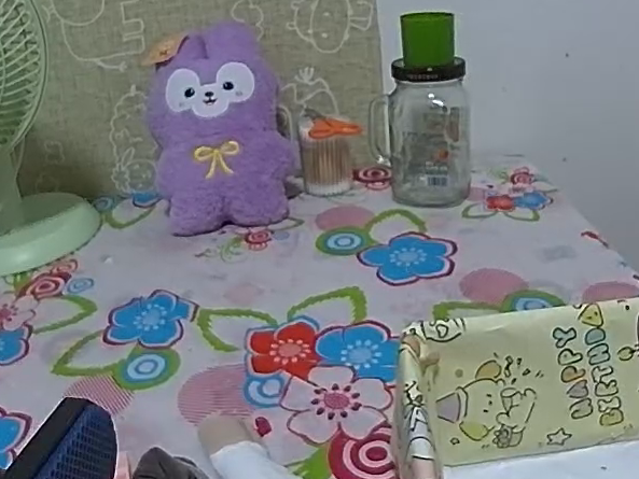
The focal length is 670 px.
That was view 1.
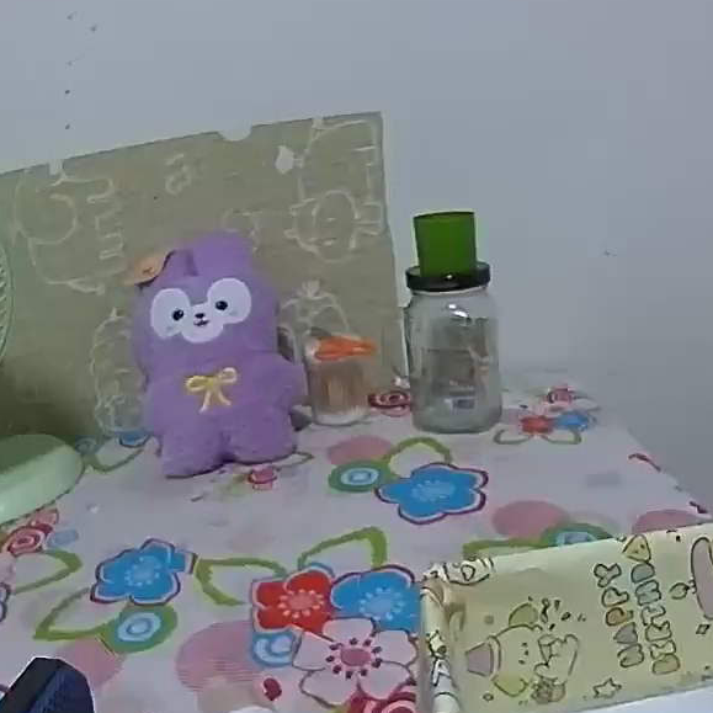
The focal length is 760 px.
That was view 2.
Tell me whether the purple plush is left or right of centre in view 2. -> Left
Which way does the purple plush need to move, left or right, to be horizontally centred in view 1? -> Right
